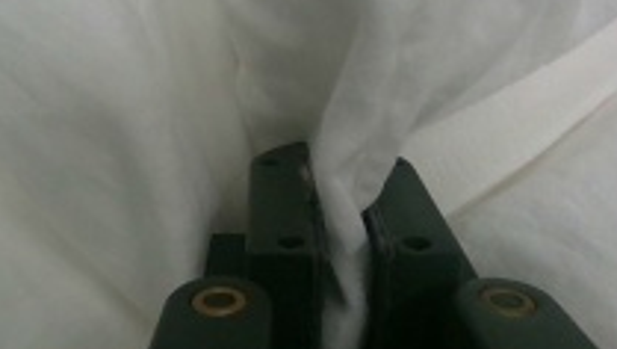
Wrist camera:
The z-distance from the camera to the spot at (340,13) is 4 inches.
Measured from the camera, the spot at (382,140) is 4 inches away.
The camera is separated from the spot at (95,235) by 4 inches.
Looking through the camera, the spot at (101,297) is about 4 inches away.
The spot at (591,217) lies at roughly 5 inches from the camera.
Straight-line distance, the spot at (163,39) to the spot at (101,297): 2 inches.
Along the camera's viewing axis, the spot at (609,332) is 4 inches out.
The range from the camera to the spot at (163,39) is 4 inches.
